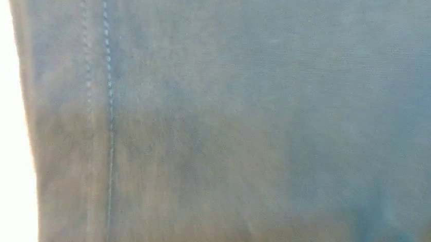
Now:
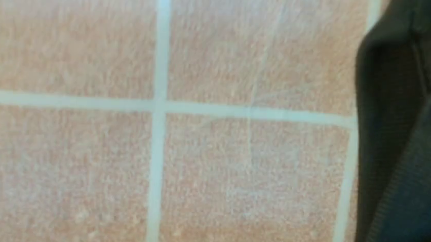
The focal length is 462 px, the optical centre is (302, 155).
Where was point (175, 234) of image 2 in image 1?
out of view
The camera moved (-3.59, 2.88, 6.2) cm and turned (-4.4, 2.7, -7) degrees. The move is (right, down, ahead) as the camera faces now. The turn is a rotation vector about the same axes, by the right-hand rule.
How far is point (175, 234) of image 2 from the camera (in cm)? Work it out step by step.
Same point in image 1: out of view, so can't triangulate
Estimated depth ≈ 11.1 cm
